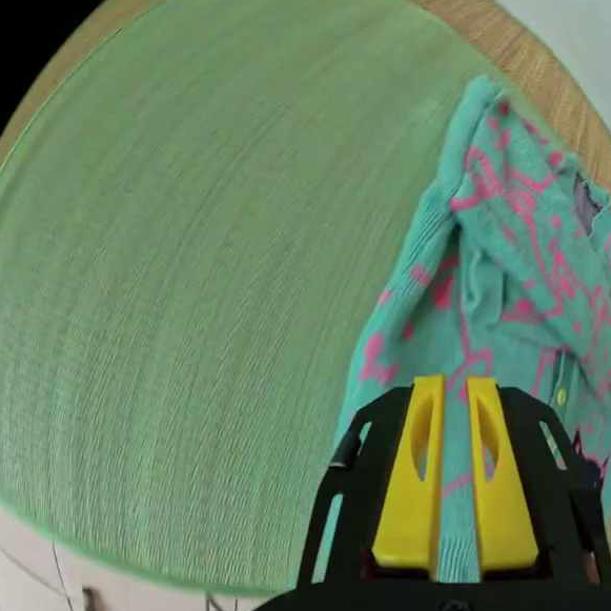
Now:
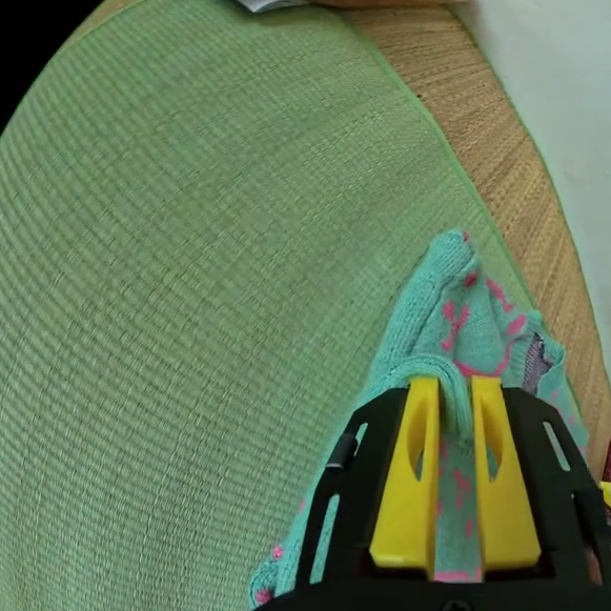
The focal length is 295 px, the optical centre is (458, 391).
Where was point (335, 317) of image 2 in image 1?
[404, 132]
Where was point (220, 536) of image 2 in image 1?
[317, 283]
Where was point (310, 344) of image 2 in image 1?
[388, 146]
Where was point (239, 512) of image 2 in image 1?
[336, 262]
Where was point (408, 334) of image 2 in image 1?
[463, 133]
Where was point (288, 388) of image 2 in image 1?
[375, 172]
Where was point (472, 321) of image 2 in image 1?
[514, 141]
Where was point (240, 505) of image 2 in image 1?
[337, 256]
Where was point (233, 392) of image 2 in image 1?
[333, 171]
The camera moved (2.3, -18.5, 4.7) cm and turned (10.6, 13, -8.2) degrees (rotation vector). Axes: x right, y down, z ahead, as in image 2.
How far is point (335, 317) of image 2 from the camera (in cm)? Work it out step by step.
In image 1: (404, 132)
Lens distortion: too large to triangulate
Depth by eye ~ 24.1 cm
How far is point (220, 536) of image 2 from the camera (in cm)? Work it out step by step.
In image 1: (317, 283)
Lens distortion: too large to triangulate
Depth by eye ~ 16.7 cm
